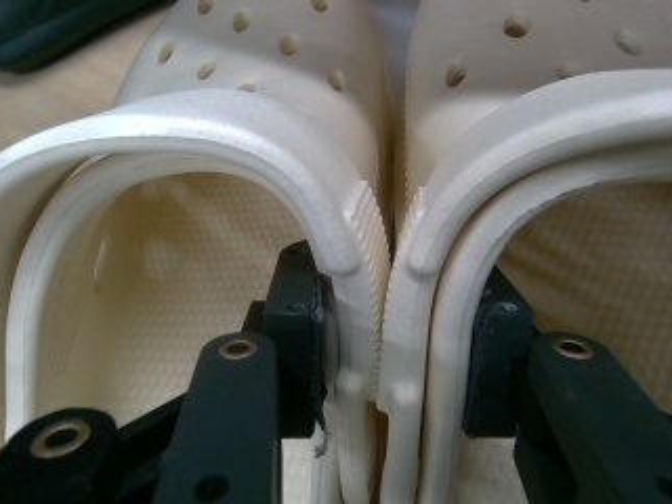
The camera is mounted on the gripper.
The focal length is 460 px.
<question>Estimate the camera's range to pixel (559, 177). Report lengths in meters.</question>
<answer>Roughly 0.068 meters from the viewpoint.</answer>
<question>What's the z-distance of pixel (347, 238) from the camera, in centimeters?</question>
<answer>Roughly 8.0 centimeters from the viewpoint.</answer>
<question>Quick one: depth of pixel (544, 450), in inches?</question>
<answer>I'd estimate 2.6 inches.</answer>
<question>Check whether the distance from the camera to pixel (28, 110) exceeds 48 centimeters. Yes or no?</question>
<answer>No.</answer>
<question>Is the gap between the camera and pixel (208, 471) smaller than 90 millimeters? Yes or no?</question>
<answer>Yes.</answer>
